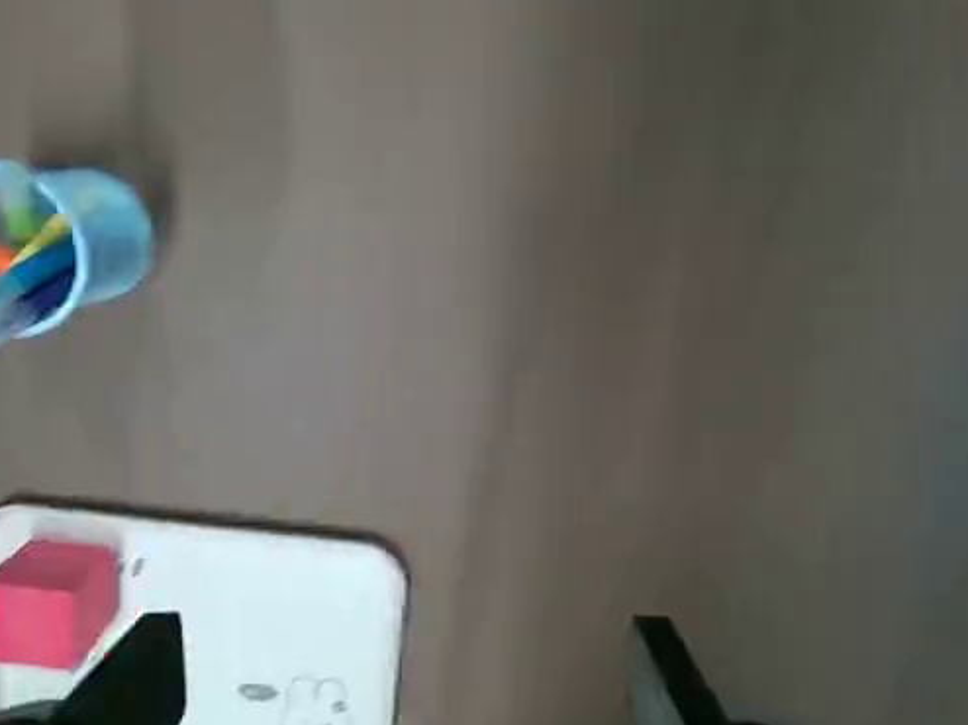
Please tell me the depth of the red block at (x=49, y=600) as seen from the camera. 19 inches
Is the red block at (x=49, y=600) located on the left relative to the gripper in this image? yes
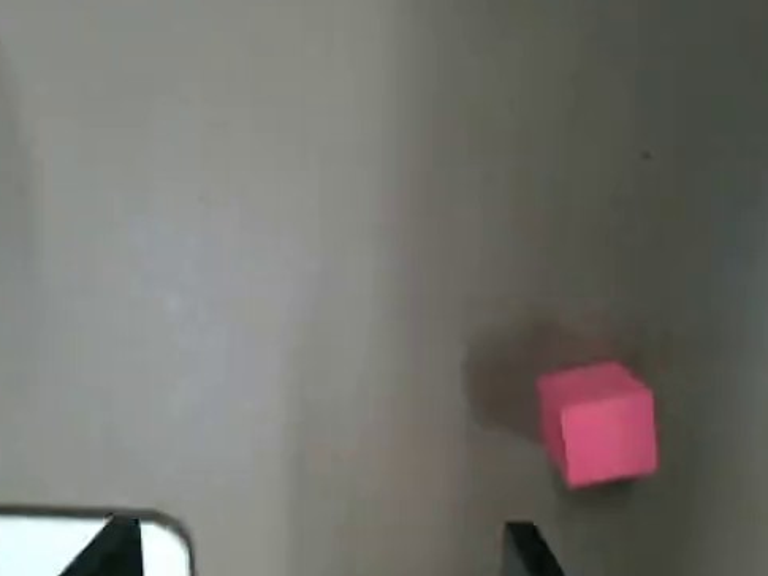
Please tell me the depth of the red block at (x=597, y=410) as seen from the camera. 16 inches
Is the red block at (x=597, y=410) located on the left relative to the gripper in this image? no
